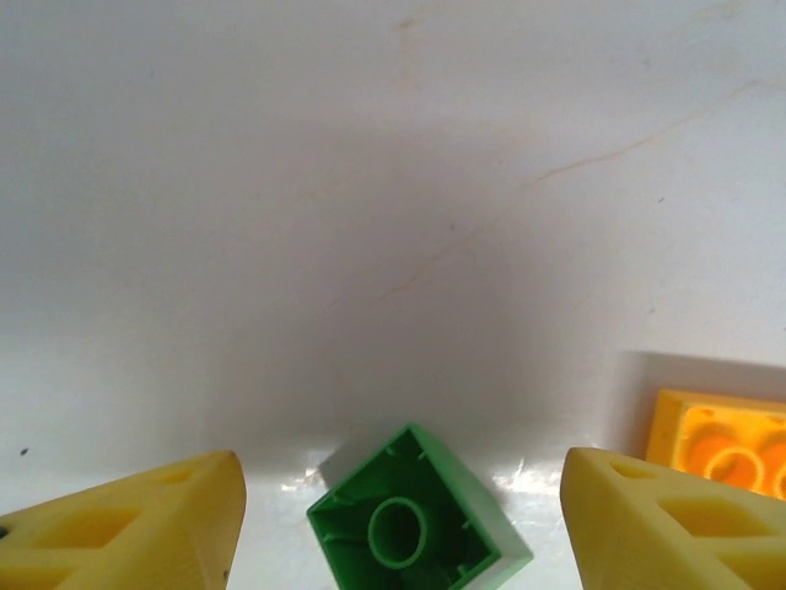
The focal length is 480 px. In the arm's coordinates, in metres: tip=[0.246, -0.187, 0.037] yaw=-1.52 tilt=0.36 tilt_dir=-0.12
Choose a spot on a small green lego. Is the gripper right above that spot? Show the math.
Small green lego: pixel (410, 521)
Spot straight below the gripper: (396, 439)
Error right in the picture ≈ 0.002 m
Error up in the picture ≈ -0.017 m
Picture right, in the arm's axes = (cos(yaw), sin(yaw)) = (cos(-1.52), sin(-1.52)) = (0.051, -0.999)
Picture up, in the arm's axes = (-sin(yaw), cos(yaw)) = (0.999, 0.051)
Move = error right × picture right + error up × picture up = 0.002 × (0.051, -0.999) + (-0.017) × (0.999, 0.051) = (-0.017, -0.003) m
Target = tip + move = (0.246, -0.187) + (-0.017, -0.003) = (0.229, -0.190) m
Length of the move = √((-0.017)² + (-0.003)²) = 0.017 m
Lined up (within 0.02 m)? 0.017 < 0.02, so yes
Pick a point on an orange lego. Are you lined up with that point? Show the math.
Orange lego: pixel (714, 436)
Spot straight below the gripper: (396, 439)
Error right in the picture ≈ 0.069 m
Error up in the picture ≈ 0.001 m
Picture right, in the arm's axes = (cos(yaw), sin(yaw)) = (cos(-1.52), sin(-1.52)) = (0.051, -0.999)
Picture up, in the arm's axes = (-sin(yaw), cos(yaw)) = (0.999, 0.051)
Move = error right × picture right + error up × picture up = 0.069 × (0.051, -0.999) + 0.001 × (0.999, 0.051) = (0.005, -0.069) m
Target = tip + move = (0.246, -0.187) + (0.005, -0.069) = (0.251, -0.256) m
Length of the move = √(0.005² + (-0.069)²) = 0.069 m
Lined up (within 0.02 m)? 0.069 ≥ 0.02, so no
